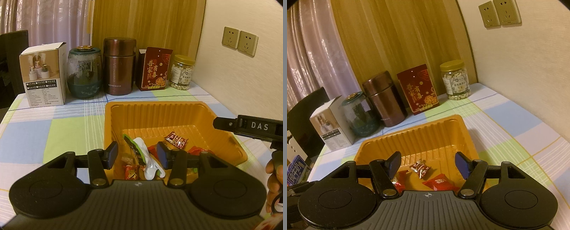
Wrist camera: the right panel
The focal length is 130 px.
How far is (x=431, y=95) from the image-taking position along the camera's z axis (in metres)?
0.47

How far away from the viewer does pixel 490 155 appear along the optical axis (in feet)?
0.83

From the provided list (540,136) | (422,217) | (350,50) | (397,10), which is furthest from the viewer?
(350,50)

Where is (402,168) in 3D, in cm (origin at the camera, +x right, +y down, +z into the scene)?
(-6.0, 11.0, 30.0)

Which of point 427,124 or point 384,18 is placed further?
point 384,18

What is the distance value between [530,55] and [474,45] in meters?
0.29

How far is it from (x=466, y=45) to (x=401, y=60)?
0.28 m

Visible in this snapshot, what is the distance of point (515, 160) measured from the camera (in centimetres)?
21.6

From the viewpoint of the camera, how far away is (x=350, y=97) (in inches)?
16.58

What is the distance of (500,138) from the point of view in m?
0.28

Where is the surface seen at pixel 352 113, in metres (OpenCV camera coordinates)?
(-0.274, -0.032, 0.426)

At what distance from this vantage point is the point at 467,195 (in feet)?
0.18

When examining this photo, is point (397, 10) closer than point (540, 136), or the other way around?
point (540, 136)

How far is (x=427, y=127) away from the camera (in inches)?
11.83

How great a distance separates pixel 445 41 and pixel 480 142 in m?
0.41

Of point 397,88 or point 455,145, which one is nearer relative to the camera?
point 455,145

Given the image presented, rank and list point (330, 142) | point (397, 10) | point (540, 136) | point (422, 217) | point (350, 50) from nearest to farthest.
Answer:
point (422, 217) < point (540, 136) < point (397, 10) < point (350, 50) < point (330, 142)

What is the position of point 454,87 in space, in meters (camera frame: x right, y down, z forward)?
(0.095, -0.127, 0.459)

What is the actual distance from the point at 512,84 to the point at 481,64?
18.6 centimetres

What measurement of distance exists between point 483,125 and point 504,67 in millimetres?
212

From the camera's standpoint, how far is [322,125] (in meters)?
0.39

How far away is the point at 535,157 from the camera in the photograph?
197 millimetres

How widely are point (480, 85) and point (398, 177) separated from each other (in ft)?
1.60
